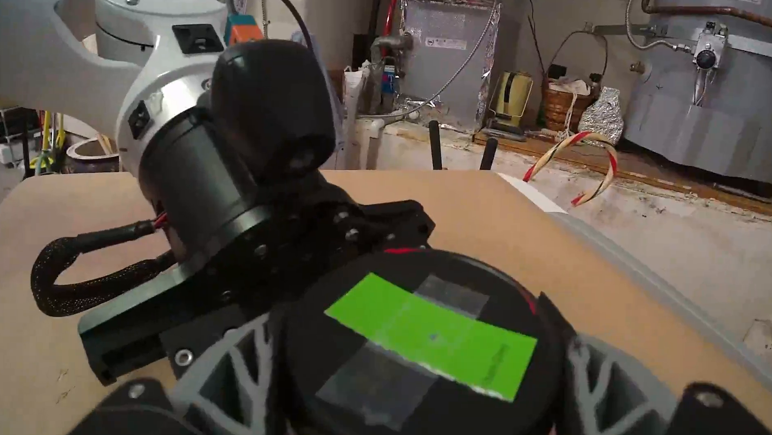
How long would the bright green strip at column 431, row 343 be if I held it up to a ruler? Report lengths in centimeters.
About 5.0 cm.
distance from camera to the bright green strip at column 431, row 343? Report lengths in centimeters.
Roughly 9.4 cm.
